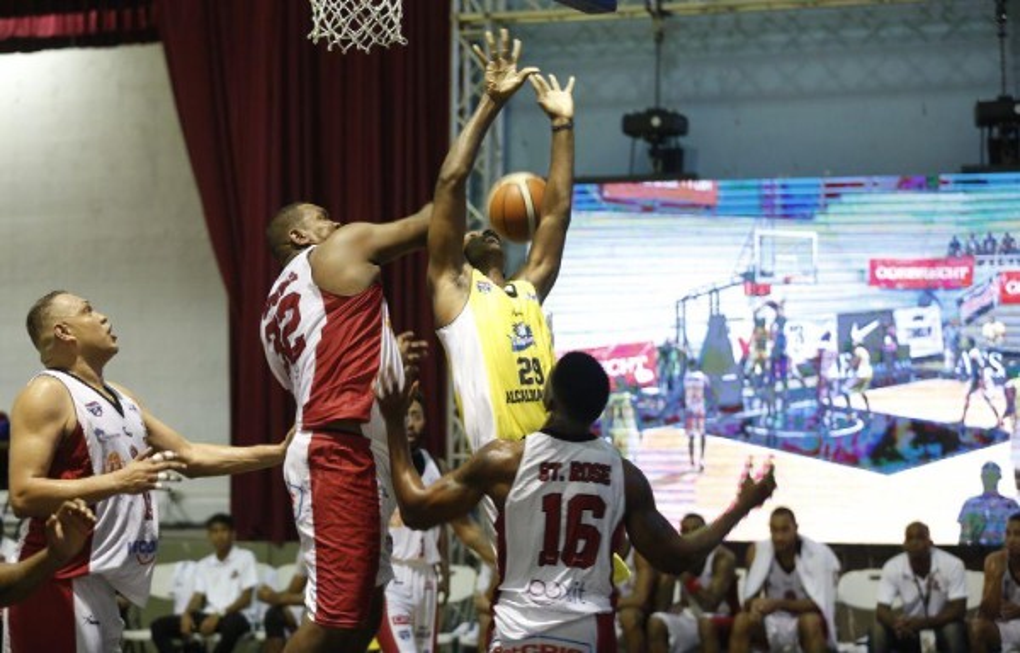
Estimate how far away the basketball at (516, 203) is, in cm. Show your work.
Edge pixels: (516, 172), (516, 243)
True span ≈ 31.3 cm
Apparent span = 243 − 172 = 71 px
Focal length ≈ 1570 px
Depth = focal length × true span ÷ apparent span = 1570 × 31.3 ÷ 71 = 692.1 cm
